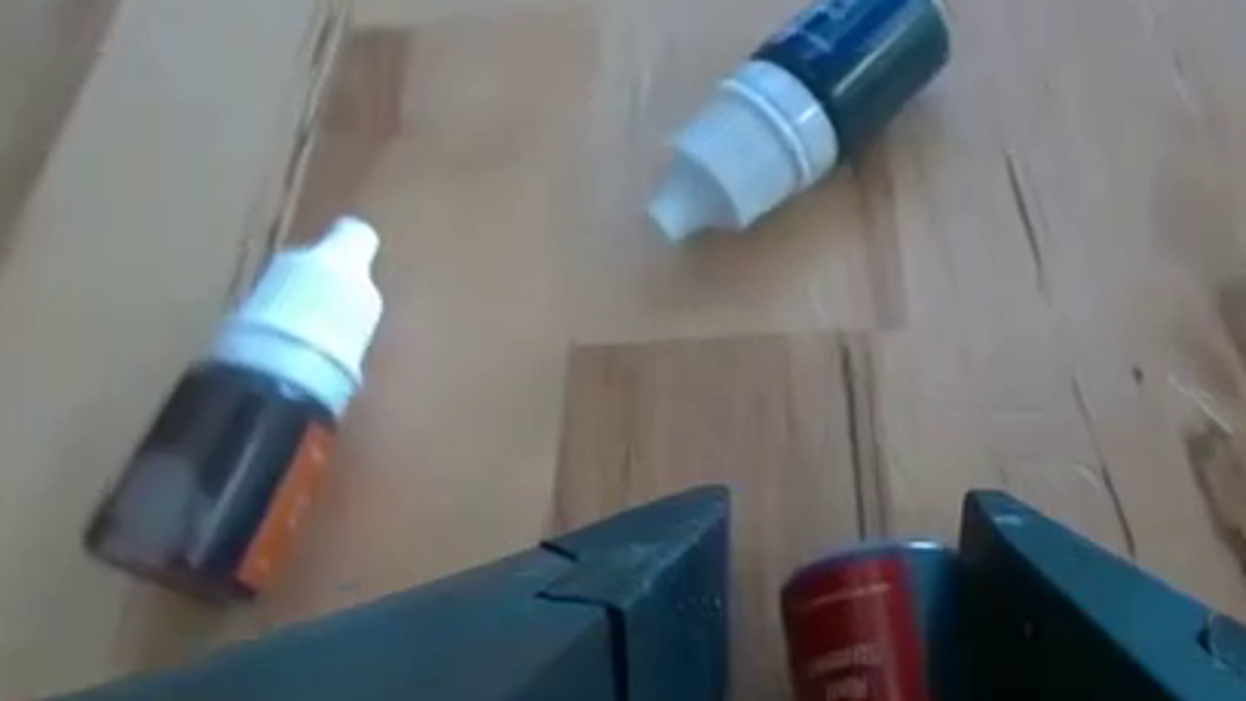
how long the small bottle at pixel 206,506 is? In centimeters, please. Leave out the unit.
Answer:
4.7
For a two-finger grasp, how wide is the small bottle at pixel 206,506? In centimeters, please. Leave out the unit.
Answer:
1.7
What is the depth value of the small bottle at pixel 206,506? In centimeters, please. Leave out the unit.
Answer:
10.3
